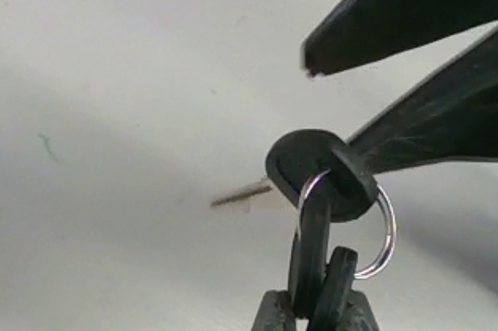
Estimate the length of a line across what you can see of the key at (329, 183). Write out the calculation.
True size ~ 2.2 cm
Opposite edges: (283, 137), (361, 214)
Size in the image = sqrt((361 - 283)**2 + (214 - 137)**2) = 110 px
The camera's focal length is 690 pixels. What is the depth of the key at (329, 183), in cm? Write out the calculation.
Depth = focal length * true size / size in the image = 690 * 2.2 / 110 = 13.8 cm
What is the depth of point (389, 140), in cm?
16.9
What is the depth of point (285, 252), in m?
0.40
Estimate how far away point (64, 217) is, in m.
0.34
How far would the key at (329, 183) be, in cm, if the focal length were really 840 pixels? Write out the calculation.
Depth = focal length * true size / size in the image = 840 * 2.2 / 110 = 16.8 cm
